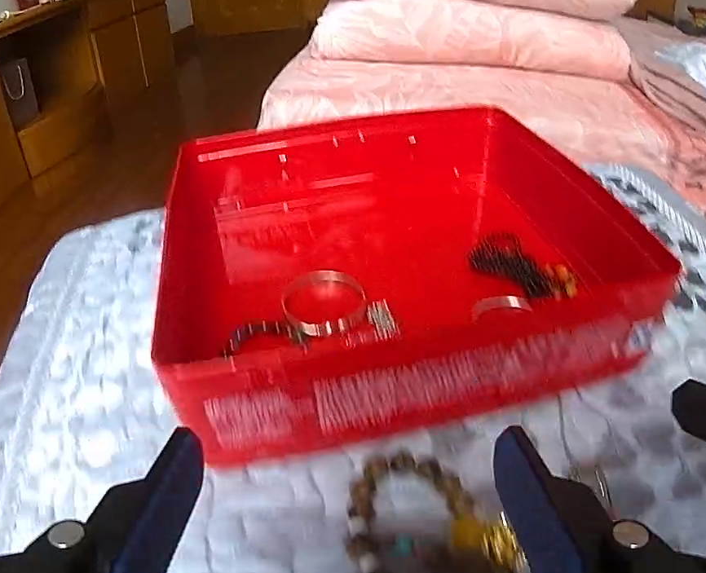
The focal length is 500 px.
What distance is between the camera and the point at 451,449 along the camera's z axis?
0.216 metres

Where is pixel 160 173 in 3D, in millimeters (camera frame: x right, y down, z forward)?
(-629, -376, 1533)

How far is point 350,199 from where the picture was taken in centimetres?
38.8

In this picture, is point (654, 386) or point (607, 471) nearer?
point (607, 471)

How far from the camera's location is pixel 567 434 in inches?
8.55

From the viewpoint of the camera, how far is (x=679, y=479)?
0.189 m

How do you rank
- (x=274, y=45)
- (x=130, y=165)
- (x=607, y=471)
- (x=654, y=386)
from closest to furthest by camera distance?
(x=607, y=471) < (x=654, y=386) < (x=130, y=165) < (x=274, y=45)

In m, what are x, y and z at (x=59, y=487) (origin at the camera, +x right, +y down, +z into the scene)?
(-0.142, 0.096, 0.199)

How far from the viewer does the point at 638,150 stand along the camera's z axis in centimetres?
69.6

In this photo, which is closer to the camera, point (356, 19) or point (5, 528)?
point (5, 528)

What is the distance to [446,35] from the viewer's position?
81.9 cm

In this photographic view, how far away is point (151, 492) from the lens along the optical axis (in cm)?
8.4

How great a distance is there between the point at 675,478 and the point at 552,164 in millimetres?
210

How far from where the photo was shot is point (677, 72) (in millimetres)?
815

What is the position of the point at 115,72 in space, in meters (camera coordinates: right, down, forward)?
(-1.085, -0.999, 1.976)

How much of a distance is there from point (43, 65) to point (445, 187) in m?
2.166

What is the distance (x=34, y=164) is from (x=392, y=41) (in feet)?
4.571

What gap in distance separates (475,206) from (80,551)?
1.185ft

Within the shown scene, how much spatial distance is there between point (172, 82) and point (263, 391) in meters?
2.690

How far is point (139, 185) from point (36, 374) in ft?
4.463

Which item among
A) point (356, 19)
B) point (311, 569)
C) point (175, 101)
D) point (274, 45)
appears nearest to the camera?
point (311, 569)

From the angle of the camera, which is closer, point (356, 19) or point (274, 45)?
point (356, 19)

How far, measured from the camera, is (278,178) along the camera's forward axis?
0.369m
